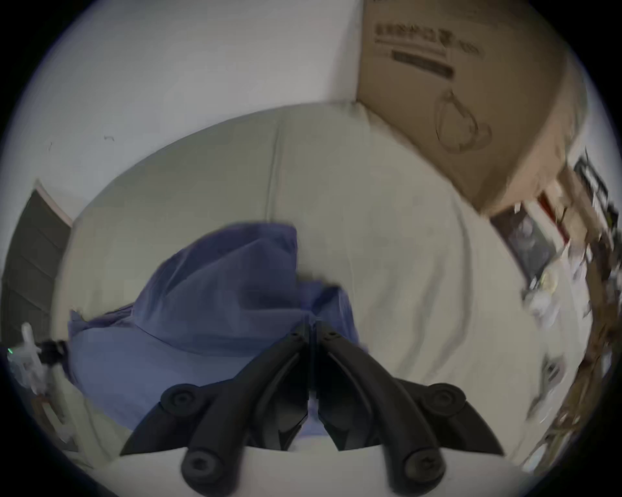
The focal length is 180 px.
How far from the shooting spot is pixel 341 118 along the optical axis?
0.393 meters

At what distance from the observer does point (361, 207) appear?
0.238 metres

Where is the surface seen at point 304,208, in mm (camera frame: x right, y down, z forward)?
(-9, -54, 240)

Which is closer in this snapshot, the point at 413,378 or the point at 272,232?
the point at 413,378

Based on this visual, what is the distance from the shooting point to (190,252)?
205mm

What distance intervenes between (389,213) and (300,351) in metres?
0.215

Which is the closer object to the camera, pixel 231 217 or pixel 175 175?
pixel 231 217

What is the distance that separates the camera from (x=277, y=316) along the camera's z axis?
0.168m

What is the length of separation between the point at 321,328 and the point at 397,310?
0.378ft

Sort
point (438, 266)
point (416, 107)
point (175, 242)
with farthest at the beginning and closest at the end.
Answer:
point (416, 107), point (175, 242), point (438, 266)

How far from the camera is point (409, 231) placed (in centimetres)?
21.8

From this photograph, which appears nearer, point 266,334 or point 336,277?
point 266,334

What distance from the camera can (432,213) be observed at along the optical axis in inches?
9.17

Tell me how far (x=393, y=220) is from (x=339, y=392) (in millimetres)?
214

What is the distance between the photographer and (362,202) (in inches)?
9.57

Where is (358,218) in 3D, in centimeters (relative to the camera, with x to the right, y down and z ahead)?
(6.1, -3.9, 22.9)

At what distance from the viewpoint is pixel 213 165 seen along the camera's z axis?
0.308m

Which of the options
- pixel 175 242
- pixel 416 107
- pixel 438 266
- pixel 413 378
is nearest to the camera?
pixel 413 378

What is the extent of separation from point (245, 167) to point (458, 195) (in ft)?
1.282

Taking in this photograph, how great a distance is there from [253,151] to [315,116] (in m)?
0.212

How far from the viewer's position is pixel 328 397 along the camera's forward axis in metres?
0.072

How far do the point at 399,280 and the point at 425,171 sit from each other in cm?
23.7

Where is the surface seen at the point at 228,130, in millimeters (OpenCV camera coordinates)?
(-218, -313, 391)
